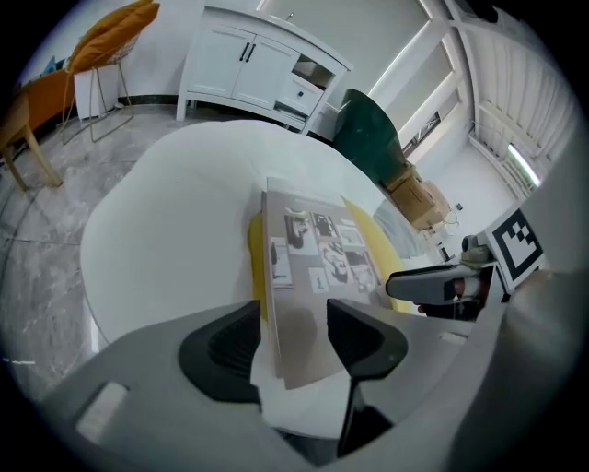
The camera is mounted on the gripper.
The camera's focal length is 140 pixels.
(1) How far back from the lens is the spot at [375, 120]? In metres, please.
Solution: 0.826 m.
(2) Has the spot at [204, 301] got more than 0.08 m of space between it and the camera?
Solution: Yes.
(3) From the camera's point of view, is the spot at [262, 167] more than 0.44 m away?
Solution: No.
